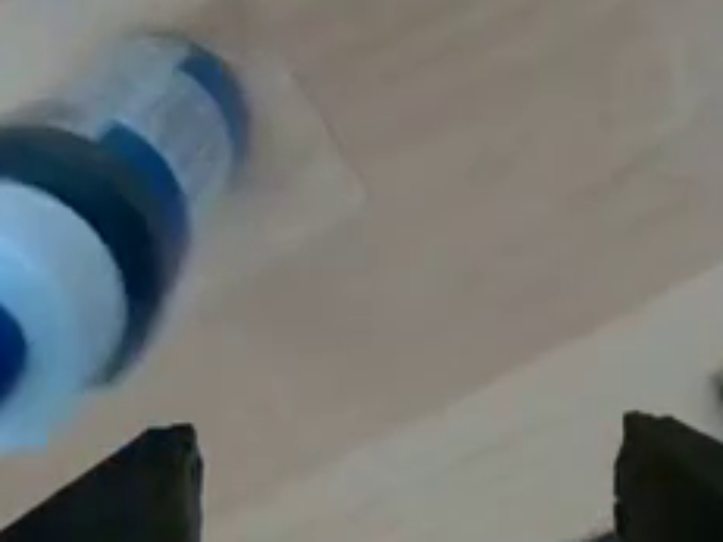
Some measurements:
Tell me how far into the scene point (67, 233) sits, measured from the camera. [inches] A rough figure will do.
Around 4 in.
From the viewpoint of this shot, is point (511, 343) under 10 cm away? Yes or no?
No
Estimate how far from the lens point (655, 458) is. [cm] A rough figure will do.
Maybe 10 cm.
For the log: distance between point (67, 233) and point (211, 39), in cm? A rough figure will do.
About 9 cm, straight-line.
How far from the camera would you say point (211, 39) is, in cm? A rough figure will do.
That's 19 cm.
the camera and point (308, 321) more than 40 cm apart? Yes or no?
No
